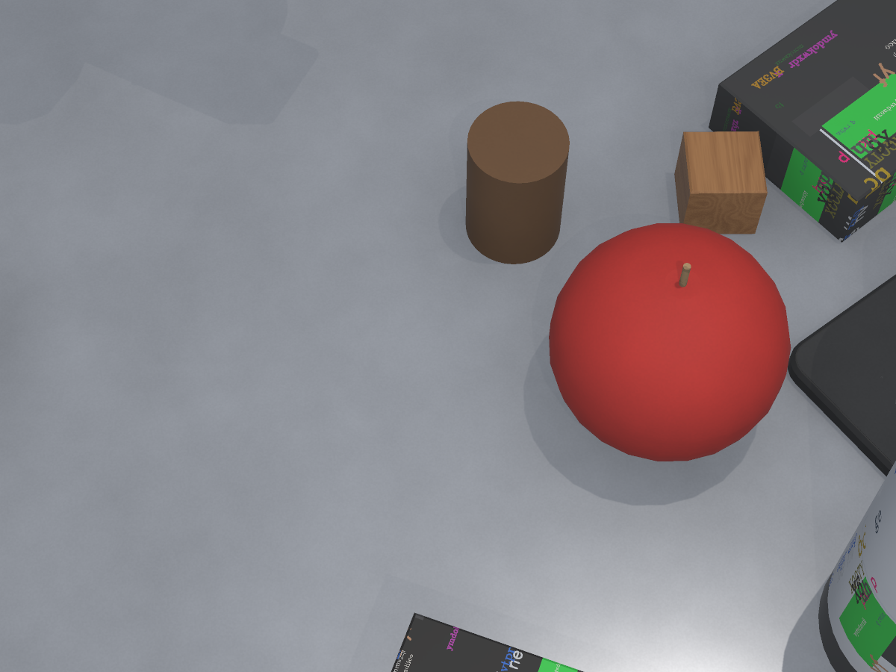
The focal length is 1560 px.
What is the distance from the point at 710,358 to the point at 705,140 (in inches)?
4.86

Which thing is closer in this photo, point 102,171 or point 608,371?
point 608,371

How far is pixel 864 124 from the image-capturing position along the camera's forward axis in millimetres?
585

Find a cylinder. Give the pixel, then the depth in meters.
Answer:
(515, 181), 0.543 meters

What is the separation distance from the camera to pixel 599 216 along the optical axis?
599 millimetres

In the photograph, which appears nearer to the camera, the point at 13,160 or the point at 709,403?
the point at 709,403

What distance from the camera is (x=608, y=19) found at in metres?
0.649

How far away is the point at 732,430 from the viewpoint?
1.657 feet

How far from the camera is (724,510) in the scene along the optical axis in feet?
1.762

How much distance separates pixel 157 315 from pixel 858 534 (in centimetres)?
26.3

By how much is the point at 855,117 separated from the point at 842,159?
0.021 meters

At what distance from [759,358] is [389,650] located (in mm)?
153

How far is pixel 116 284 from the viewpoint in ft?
1.912

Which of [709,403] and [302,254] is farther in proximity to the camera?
[302,254]

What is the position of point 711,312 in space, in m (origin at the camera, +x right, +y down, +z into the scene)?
(0.083, -0.007, 0.492)

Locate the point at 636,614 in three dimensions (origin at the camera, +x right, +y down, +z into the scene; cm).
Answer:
(6.3, 9.3, 51.8)

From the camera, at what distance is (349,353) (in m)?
0.568

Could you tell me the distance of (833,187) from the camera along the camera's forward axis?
0.576 m
